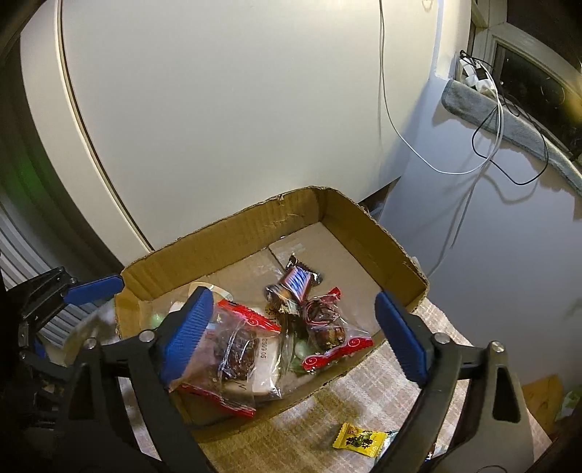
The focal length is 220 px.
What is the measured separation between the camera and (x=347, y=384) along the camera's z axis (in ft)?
0.551

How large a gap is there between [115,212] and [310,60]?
27.0cm

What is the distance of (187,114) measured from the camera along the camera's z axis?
0.173m

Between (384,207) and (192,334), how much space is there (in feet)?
2.407

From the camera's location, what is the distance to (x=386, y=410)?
14.5 cm

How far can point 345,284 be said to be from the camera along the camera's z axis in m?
0.234

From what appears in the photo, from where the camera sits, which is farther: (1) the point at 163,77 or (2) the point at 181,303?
(2) the point at 181,303

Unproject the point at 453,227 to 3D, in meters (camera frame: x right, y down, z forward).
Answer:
(0.451, -0.005, 0.511)

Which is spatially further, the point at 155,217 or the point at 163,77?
the point at 155,217

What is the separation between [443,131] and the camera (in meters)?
0.420

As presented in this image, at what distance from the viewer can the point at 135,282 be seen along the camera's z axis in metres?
0.188

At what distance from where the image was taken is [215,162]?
0.229 m

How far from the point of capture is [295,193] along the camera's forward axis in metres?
0.248

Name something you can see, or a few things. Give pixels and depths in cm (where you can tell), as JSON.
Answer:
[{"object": "yellow candy", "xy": [359, 439]}, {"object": "cardboard box", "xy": [236, 233], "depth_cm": 23.5}]

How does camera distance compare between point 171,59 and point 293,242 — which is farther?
point 293,242

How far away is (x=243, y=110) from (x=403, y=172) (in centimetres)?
53.5

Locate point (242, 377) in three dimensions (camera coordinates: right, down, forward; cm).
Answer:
(-3.3, 9.9, 12.4)

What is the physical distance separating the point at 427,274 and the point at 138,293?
0.784 meters
